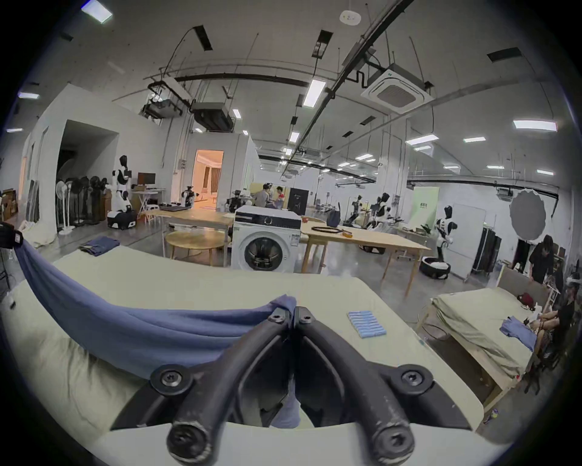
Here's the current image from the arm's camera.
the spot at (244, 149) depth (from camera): 5.78 meters
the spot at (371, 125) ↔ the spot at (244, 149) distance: 6.02 meters
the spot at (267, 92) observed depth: 5.53 meters
